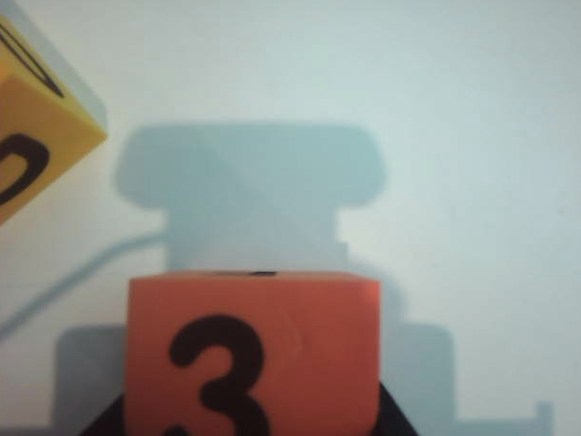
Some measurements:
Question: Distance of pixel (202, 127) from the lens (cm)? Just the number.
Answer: 14.1

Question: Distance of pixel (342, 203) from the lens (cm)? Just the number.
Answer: 13.9

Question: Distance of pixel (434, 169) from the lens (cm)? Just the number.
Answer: 14.0

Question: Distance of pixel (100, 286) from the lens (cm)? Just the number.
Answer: 13.7

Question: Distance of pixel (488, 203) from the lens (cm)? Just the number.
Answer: 13.9

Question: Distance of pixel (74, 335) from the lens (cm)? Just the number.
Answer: 13.6

